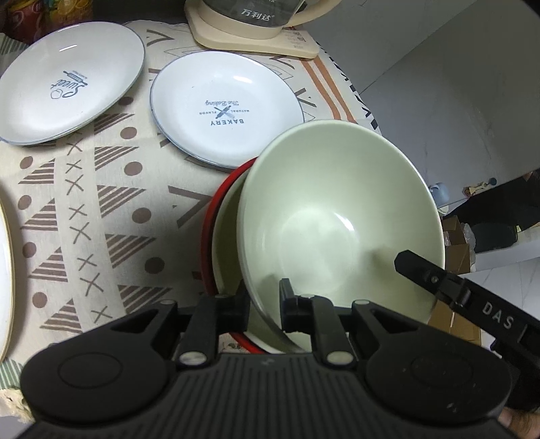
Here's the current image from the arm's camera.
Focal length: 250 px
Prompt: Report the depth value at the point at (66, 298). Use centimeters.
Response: 15.8 centimeters.

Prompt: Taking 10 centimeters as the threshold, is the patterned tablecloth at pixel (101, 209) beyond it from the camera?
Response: Yes.

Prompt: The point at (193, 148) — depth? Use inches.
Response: 9.1 inches.

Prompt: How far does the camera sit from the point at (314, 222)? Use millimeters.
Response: 185 millimeters.

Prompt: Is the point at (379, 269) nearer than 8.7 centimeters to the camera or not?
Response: No.

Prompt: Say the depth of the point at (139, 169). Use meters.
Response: 0.211 meters.

